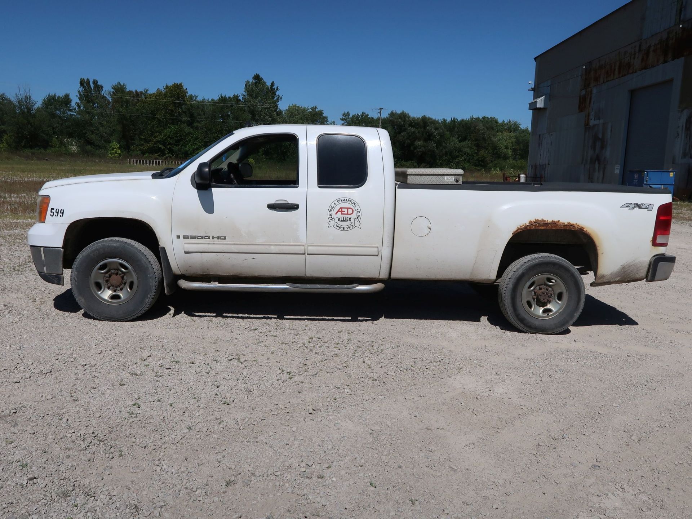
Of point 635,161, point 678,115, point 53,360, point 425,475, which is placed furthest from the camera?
point 635,161

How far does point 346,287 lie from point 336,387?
58.6 inches

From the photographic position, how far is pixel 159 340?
5.31 meters

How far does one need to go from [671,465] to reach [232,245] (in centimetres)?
407

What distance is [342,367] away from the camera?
189 inches

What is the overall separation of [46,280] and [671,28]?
29173mm

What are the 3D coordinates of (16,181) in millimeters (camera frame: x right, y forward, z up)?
(-16009, 27016, 3790)

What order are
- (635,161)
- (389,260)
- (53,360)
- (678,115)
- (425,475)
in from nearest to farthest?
(425,475)
(53,360)
(389,260)
(678,115)
(635,161)

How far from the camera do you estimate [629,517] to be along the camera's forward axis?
113 inches

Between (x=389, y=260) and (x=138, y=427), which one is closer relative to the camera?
(x=138, y=427)

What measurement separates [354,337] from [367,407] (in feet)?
5.09

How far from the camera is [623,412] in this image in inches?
161

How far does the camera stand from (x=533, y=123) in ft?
141

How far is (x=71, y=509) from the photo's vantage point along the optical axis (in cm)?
280

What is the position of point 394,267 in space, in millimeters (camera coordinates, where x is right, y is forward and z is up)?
(496, 5691, -83)

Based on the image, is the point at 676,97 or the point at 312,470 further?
the point at 676,97

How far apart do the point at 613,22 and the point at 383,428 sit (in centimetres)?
3425

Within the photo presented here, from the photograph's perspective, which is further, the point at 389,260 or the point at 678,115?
the point at 678,115

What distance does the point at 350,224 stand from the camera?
18.2 ft

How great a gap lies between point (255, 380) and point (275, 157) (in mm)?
2604

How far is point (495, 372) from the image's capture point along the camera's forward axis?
4.80 metres

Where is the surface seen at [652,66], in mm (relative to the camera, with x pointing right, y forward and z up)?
(14983, 27219, 9445)

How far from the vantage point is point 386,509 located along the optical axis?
291 centimetres
